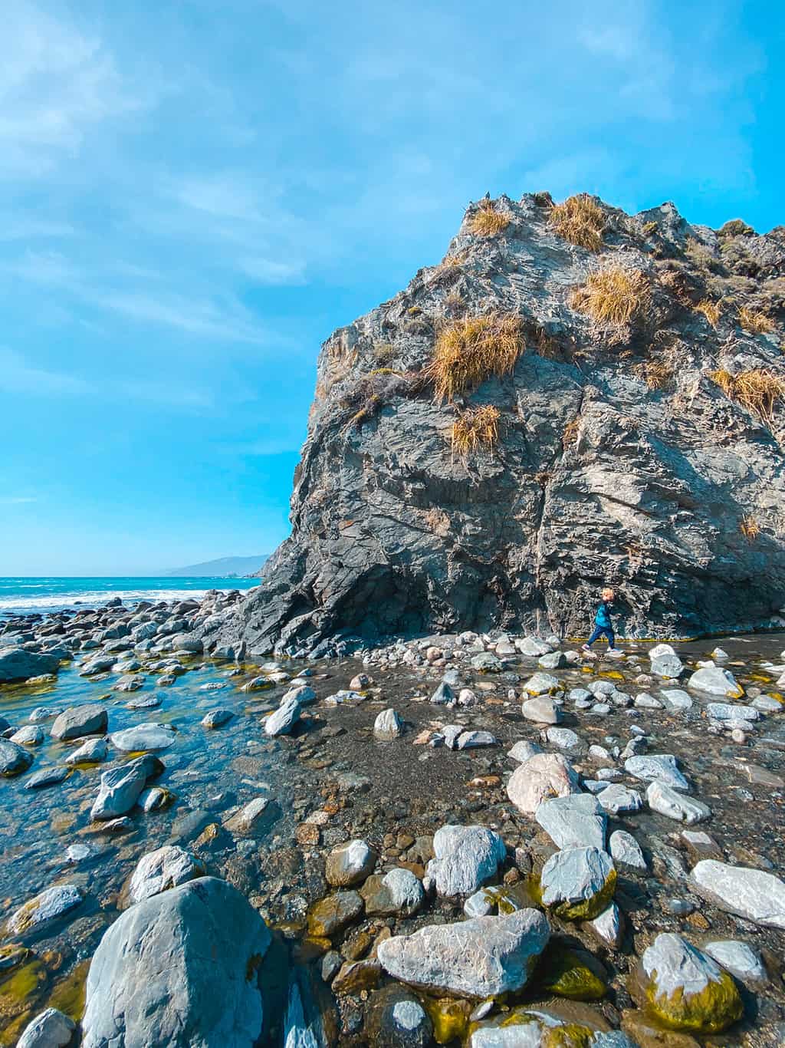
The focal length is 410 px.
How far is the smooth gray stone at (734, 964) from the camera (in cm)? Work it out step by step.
Edge pixels: (712, 940), (763, 986)
True size ≈ 39.1 cm
Apparent size = sqrt((763 - 712)^2 + (986 - 940)^2) = 69 px
Depth = focal length * true size / apparent size = 410 * 39.1 / 69 = 232.3 cm
